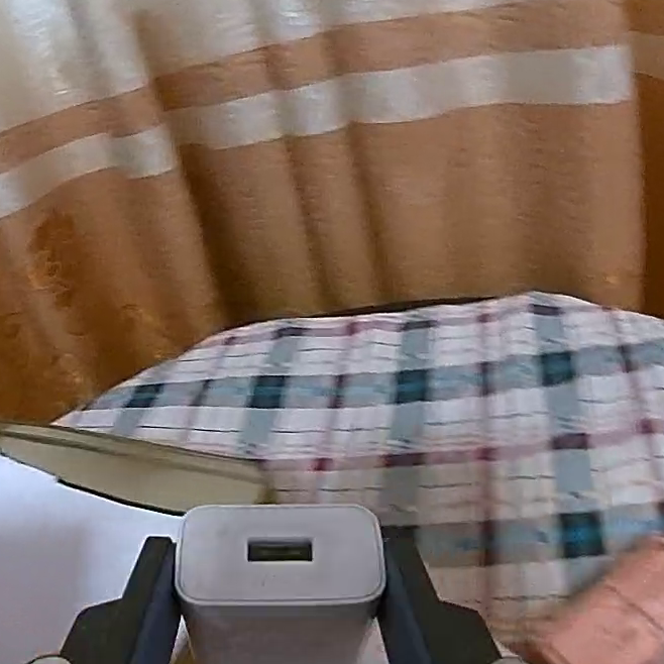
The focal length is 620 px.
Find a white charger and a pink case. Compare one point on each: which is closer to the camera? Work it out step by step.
White charger: pixel (281, 588), depth ≈ 10.6 cm
Pink case: pixel (623, 634), depth ≈ 17.6 cm
Compare the depths: 10.6 < 17.6
Answer: white charger
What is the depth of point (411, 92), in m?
0.34
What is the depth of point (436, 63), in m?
0.33
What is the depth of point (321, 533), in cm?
11.5
